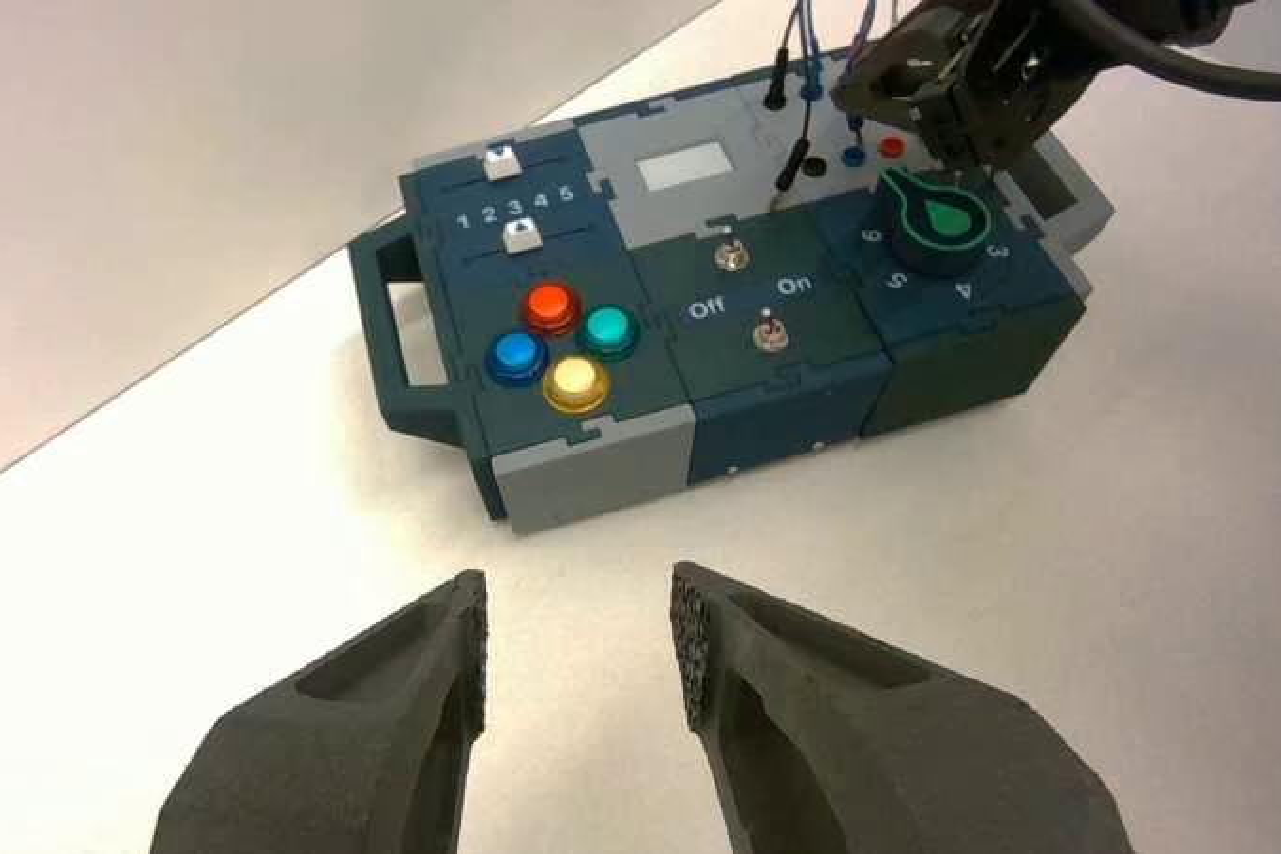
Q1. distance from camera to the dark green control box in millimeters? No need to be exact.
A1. About 413 mm.

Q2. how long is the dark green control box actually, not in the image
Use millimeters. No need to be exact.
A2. About 390 mm.

